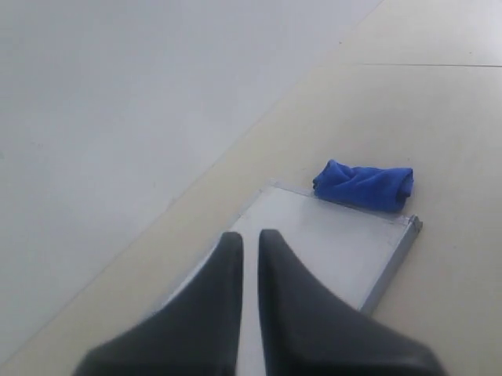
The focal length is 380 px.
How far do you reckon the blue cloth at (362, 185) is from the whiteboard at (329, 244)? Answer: 0.109 m
